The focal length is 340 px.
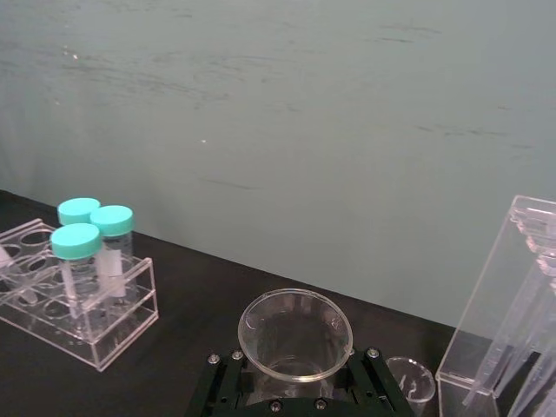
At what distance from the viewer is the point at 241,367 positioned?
0.425 feet

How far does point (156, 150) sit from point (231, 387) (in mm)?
728

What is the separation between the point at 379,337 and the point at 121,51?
713mm

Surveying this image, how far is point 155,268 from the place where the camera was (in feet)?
1.39

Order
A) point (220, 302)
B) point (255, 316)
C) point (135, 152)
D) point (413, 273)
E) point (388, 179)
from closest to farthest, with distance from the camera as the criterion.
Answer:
1. point (255, 316)
2. point (220, 302)
3. point (388, 179)
4. point (413, 273)
5. point (135, 152)

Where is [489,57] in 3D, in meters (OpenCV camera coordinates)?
(0.301, -0.215, 0.479)

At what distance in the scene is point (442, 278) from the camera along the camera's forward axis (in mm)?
655

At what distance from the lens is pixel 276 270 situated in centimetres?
80.0

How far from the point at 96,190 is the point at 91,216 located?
69.4 centimetres

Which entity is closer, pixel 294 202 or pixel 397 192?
pixel 397 192

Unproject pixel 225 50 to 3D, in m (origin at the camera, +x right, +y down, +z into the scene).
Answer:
(-0.093, -0.287, 0.617)

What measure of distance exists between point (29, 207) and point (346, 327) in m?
0.58

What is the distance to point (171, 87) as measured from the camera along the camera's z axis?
2.263ft

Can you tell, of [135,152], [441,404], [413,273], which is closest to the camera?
[441,404]

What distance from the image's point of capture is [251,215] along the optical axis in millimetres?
755

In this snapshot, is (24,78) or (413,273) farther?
(24,78)

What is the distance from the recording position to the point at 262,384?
0.13m

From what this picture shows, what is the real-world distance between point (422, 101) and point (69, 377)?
566 millimetres

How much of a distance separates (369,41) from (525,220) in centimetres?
40.0

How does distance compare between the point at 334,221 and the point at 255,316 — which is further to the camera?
the point at 334,221

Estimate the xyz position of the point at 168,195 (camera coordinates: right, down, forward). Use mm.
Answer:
(-258, -34, 814)

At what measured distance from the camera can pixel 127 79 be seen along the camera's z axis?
28.34 inches

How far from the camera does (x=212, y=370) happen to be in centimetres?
12.7
